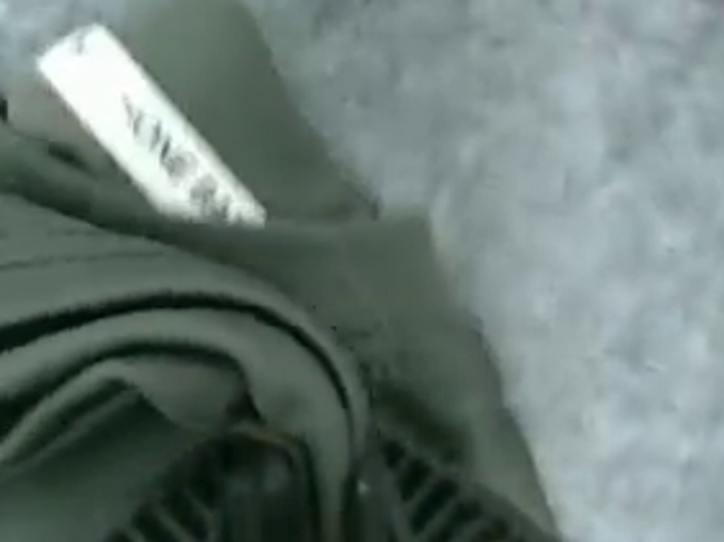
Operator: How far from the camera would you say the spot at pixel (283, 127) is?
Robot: 15.1 centimeters
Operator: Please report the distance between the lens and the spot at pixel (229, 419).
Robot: 12.9 centimeters
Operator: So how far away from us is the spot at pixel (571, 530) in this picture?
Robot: 17.7 centimeters
